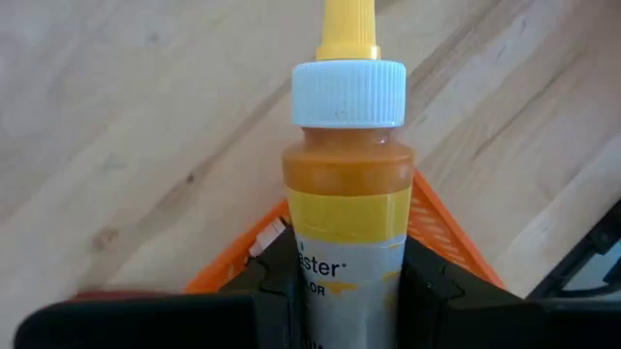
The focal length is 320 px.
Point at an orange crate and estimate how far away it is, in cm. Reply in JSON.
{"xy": [434, 229], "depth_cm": 16.1}
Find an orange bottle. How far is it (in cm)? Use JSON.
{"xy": [347, 168], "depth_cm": 6.5}
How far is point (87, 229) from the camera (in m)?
0.17
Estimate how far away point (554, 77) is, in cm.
21.1
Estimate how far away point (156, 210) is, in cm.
17.3
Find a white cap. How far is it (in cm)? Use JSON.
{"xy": [347, 92], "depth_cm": 6.5}
